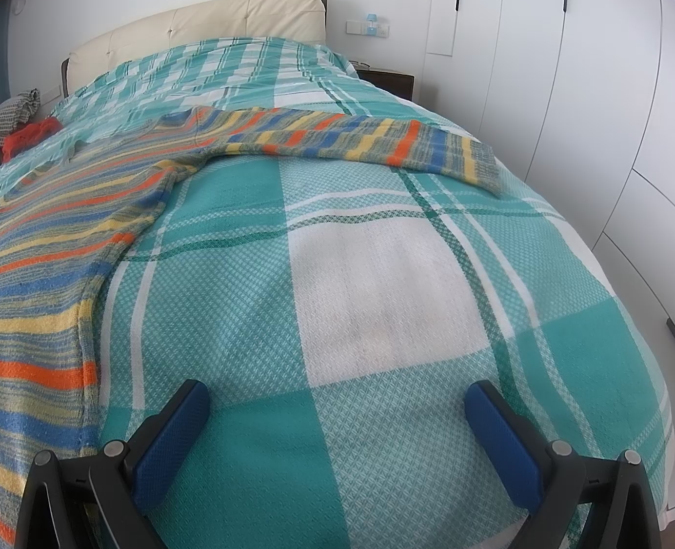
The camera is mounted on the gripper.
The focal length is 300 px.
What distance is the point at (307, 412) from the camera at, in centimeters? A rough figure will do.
9 centimeters

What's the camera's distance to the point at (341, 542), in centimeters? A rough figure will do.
6 centimeters

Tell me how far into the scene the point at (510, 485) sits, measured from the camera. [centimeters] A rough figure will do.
6 centimeters

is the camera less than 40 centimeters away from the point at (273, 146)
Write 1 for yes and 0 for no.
1

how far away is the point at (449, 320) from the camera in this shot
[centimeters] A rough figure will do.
12 centimeters

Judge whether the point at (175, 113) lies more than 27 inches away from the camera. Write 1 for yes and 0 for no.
0

